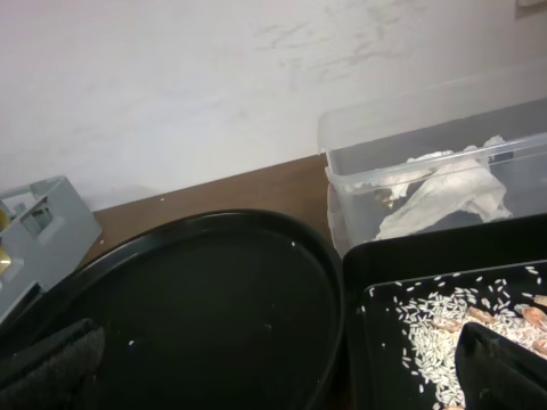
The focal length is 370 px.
Determine the additional camera distance of pixel column 373, row 141 over pixel column 303, row 320. I need it in inches.
Answer: 9.5 inches.
Check: pixel column 160, row 30 nearer than 10 inches to camera? Yes or no?
Answer: No.
Which is more close to camera, pixel column 357, row 182 or pixel column 148, row 325?
Answer: Pixel column 357, row 182.
